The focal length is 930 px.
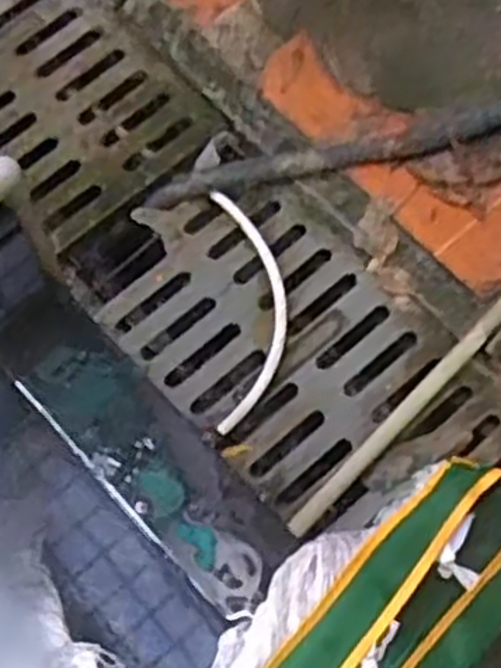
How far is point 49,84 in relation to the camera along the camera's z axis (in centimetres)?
145.3

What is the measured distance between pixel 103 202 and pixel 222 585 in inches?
24.12

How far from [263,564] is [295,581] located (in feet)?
1.040

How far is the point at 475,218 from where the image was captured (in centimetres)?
141.1

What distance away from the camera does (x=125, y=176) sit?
1.426 metres

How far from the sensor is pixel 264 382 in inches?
52.15

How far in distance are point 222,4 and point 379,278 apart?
54.8cm

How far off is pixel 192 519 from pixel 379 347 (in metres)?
0.386

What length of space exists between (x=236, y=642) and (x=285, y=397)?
51.5cm

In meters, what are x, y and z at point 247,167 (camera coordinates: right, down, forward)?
(-0.007, -0.245, 1.415)

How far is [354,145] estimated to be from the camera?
4.689ft

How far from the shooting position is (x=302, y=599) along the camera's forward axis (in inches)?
33.81

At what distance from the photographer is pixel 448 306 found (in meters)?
1.370

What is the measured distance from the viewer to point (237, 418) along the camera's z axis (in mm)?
1294

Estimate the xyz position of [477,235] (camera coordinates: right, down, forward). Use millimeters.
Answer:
(328, -141, 1404)

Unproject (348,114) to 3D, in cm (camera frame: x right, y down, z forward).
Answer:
(14.8, -33.5, 148.2)

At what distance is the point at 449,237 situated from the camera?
1408 mm

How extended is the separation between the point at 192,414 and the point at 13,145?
0.507 meters
